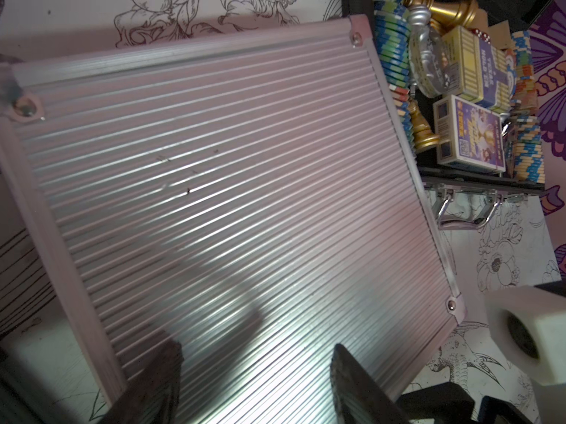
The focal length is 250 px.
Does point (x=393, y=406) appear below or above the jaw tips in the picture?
below
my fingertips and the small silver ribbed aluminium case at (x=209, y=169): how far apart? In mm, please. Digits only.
75
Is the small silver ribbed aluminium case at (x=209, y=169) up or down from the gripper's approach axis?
up
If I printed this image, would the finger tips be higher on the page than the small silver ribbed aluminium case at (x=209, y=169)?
no
